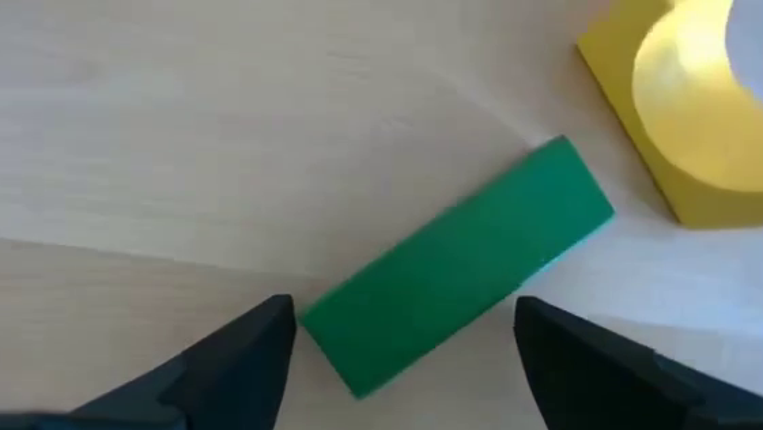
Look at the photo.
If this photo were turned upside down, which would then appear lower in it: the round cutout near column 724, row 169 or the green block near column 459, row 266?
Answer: the round cutout
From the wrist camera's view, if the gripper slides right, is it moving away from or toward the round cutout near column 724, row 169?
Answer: toward
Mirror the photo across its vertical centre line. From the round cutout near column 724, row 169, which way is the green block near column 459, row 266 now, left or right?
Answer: right
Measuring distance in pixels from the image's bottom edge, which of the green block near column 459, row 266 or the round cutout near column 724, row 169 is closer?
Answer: the green block
